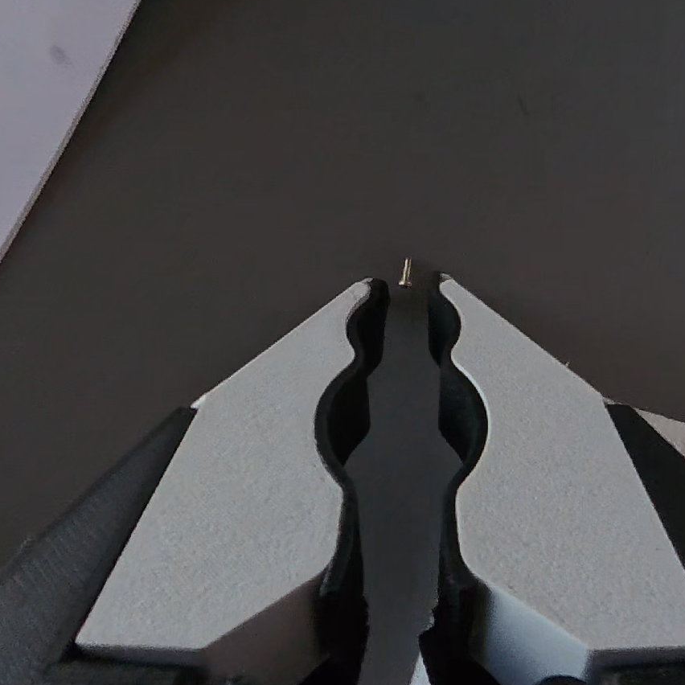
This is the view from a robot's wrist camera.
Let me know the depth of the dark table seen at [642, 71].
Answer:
15.7 cm, roughly.
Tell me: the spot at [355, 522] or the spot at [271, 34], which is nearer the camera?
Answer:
The spot at [355, 522], by the look of it.
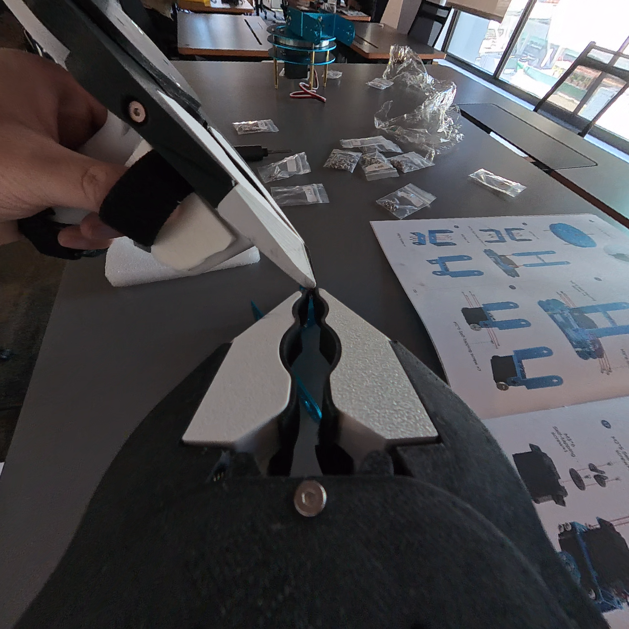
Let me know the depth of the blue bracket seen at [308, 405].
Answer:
16.3 cm, roughly.
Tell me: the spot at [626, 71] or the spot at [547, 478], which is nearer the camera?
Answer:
The spot at [547, 478], by the look of it.
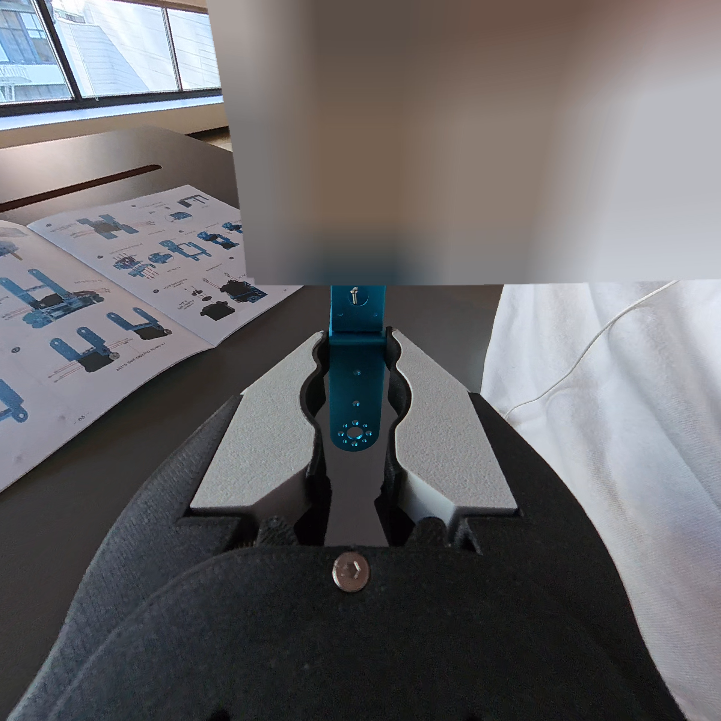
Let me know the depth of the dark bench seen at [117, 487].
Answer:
18.7 cm, roughly.
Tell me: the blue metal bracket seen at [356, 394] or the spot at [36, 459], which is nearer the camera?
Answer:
The blue metal bracket seen at [356, 394], by the look of it.
